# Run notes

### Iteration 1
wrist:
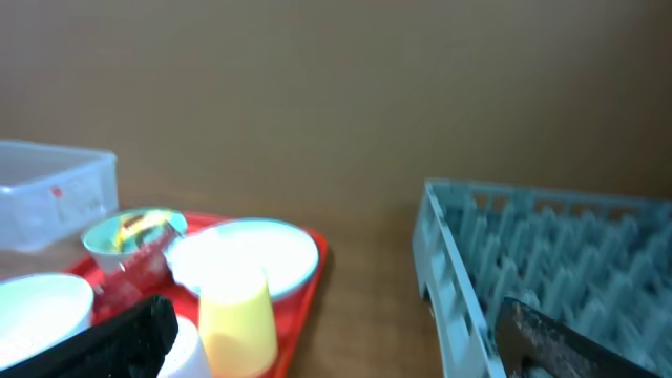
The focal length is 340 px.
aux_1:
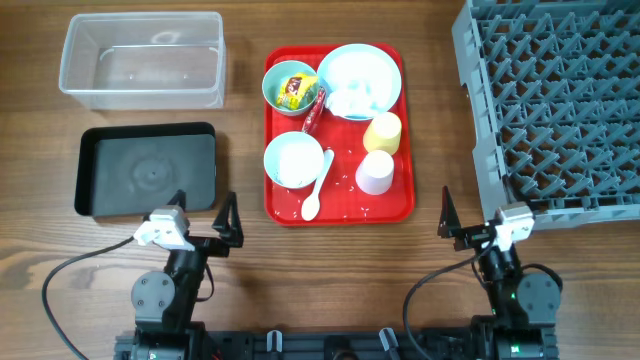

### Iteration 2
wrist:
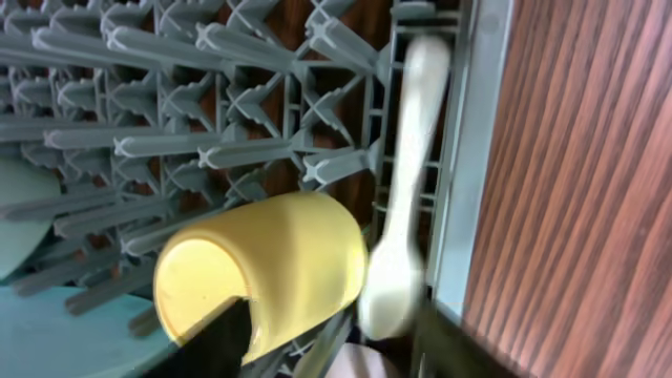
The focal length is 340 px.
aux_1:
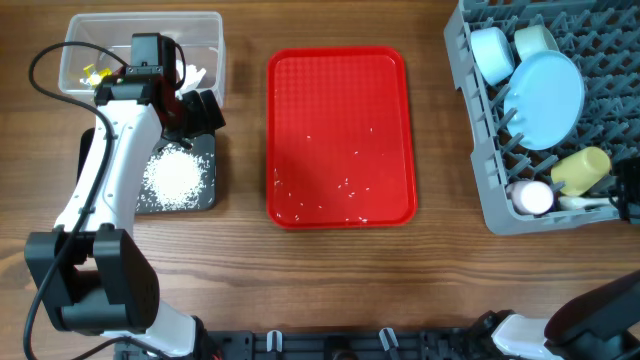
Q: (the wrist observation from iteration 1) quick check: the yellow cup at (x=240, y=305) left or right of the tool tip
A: Left.
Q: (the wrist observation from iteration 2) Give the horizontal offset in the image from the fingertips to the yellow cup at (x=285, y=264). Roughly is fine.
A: 0.02 meters to the left.
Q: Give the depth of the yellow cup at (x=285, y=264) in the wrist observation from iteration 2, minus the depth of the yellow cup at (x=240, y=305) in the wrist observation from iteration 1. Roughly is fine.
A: -0.15 meters.
